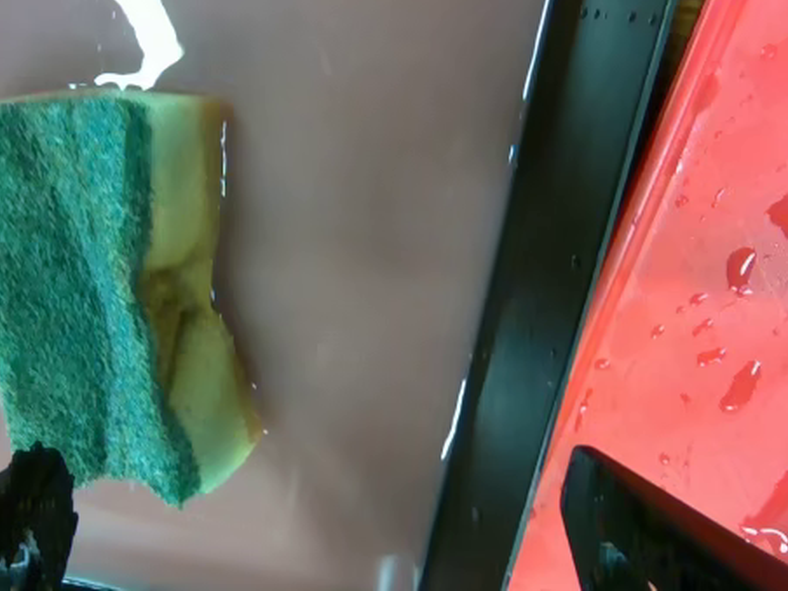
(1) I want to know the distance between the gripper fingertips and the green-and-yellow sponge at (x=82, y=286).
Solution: 2.7 inches
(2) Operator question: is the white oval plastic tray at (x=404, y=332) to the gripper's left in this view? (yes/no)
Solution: white oval plastic tray not found
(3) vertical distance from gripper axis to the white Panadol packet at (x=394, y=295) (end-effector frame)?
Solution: not in this picture
